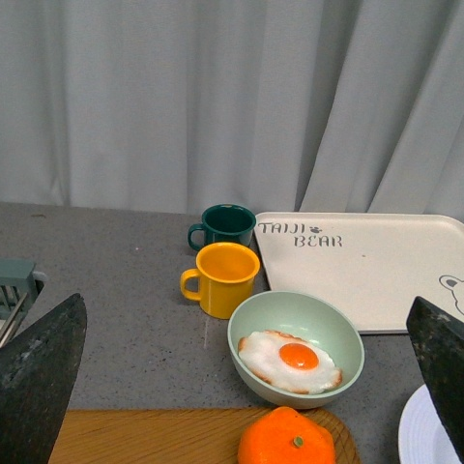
Getting the fingertips onto the plate at 428,449 requires moving 0.18 m to the right, 0.25 m down and 0.11 m forward.
